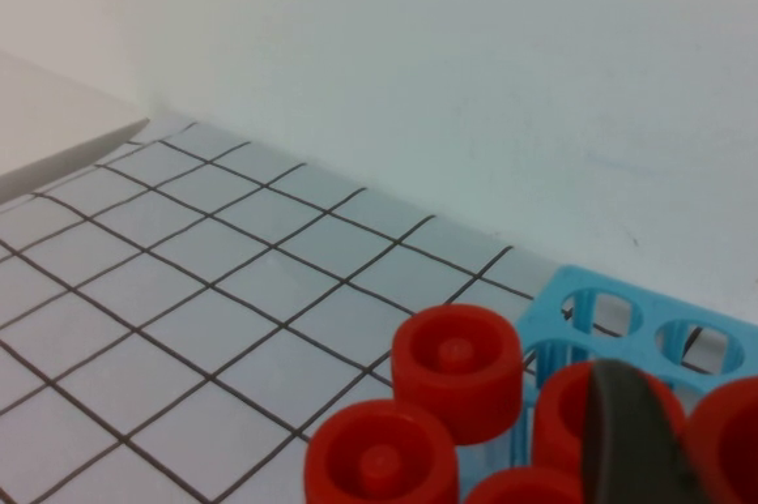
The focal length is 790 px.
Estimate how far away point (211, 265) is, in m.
0.382
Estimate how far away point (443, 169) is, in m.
0.402
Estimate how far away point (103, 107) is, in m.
0.560
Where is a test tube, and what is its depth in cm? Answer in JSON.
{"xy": [384, 451], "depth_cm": 15.3}
